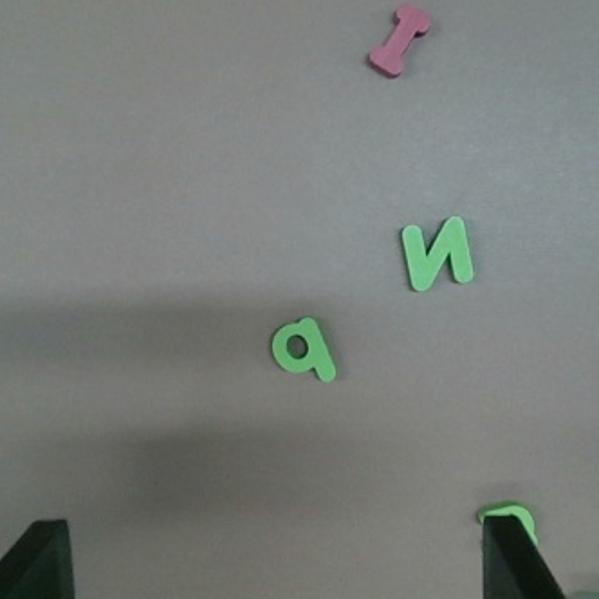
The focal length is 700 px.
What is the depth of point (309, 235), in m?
0.335
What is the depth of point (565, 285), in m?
0.334
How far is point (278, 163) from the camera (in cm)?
33.4
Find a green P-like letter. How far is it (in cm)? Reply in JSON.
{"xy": [314, 359], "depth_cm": 33.1}
